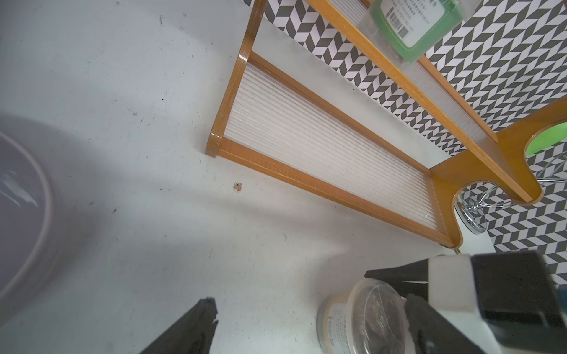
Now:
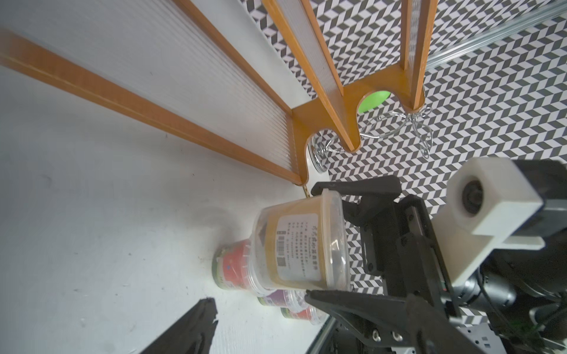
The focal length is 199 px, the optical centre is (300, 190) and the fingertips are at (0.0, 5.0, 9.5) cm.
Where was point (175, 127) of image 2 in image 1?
[340, 197]
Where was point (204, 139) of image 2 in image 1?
[361, 205]
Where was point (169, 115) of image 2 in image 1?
[335, 189]
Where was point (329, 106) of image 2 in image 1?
[483, 155]
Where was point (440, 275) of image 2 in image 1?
out of view
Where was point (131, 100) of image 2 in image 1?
[315, 182]
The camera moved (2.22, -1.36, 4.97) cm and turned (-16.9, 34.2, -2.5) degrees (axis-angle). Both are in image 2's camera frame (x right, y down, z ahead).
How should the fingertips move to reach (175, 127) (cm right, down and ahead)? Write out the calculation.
Match in image 1: (340, 197)
Lens distortion: small
Corrected for the turn = (340, 197) rotated by (16.9, -34.2, 2.5) degrees = (216, 133)
Shift in x = 216 - 175 = 41 px
Pixels from centre = 216 - 300 = -84 px
Depth = (focal length * move right - pixels from centre * move ahead) / shift = (199 * 2.22 - (-84) * 4.97) / 41 = (441.78 - (-417.48)) / 41 = 859.26 / 41 = 21.0 cm
Right of the camera ≈ -13.4 cm
Down from the camera ≈ -6.2 cm
Offset = (right, down, depth) - fingertips = (-13.4, -6.2, 21.0) - (0.0, 5.0, 9.5) = (-13.4, -11.2, 11.5) cm
Between the fingers? no
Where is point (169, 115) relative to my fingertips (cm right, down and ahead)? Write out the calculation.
Match in image 1: (335, 189)
Lens distortion: small
Corrected for the turn = (335, 189) rotated by (16.9, -34.2, 2.5) degrees = (210, 123)
Shift in x = 210 - 169 = 41 px
Pixels from centre = 210 - 300 = -90 px
Depth = (focal length * move right - pixels from centre * move ahead) / shift = (199 * 2.22 - (-90) * 4.97) / 41 = (441.78 - (-447.3)) / 41 = 889.08 / 41 = 21.7 cm
Right of the camera ≈ -14.5 cm
Down from the camera ≈ -7.7 cm
Offset = (right, down, depth) - fingertips = (-14.5, -7.7, 21.7) - (0.0, 5.0, 9.5) = (-14.5, -12.7, 12.2) cm
Between the fingers? no
